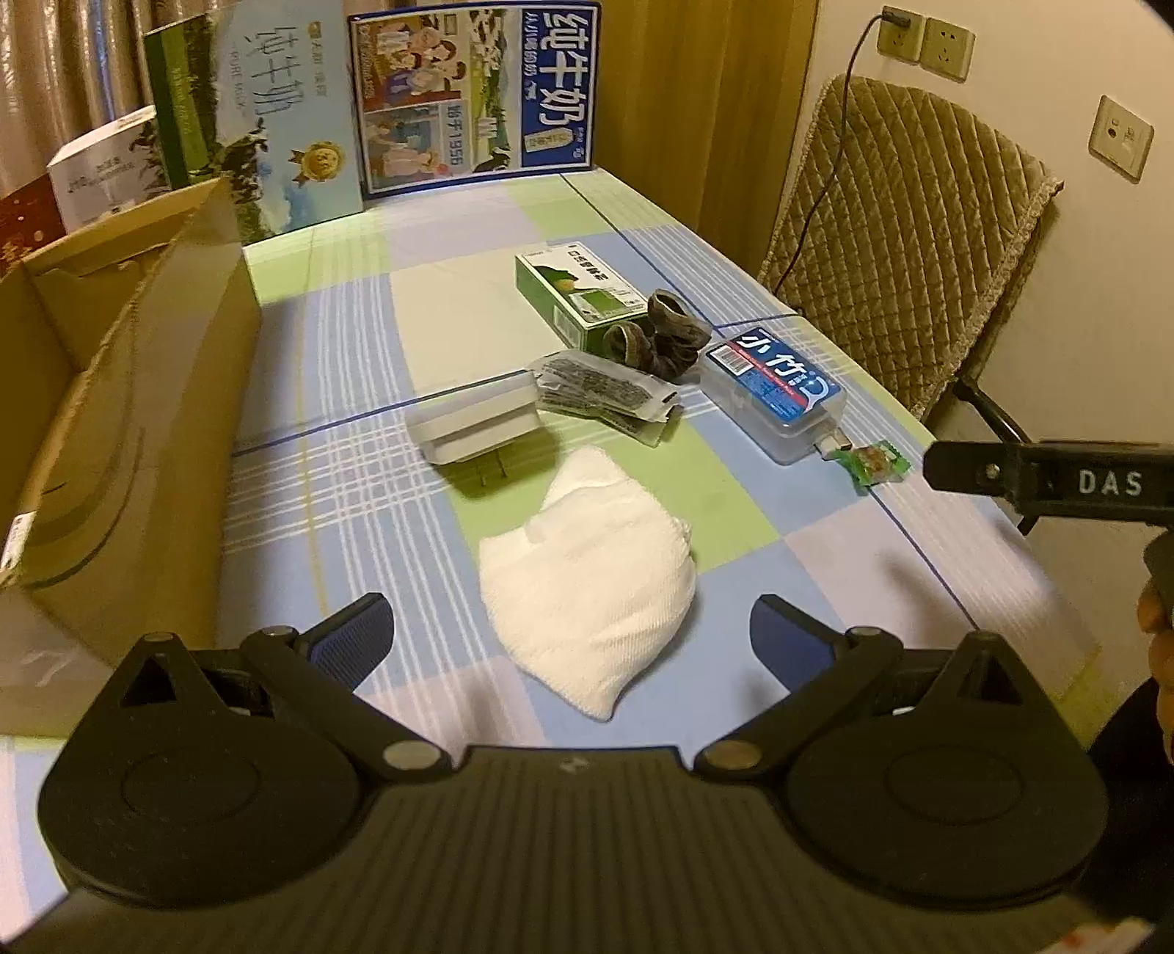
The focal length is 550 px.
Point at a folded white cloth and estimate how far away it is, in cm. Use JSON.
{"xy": [582, 595], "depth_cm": 21.1}
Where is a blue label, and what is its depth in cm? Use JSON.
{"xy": [773, 392], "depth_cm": 29.7}
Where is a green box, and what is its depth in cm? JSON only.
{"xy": [577, 296], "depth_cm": 36.0}
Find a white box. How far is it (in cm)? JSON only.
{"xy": [478, 425], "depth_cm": 25.6}
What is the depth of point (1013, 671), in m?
0.065
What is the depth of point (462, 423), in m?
0.248
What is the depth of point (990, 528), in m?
0.273
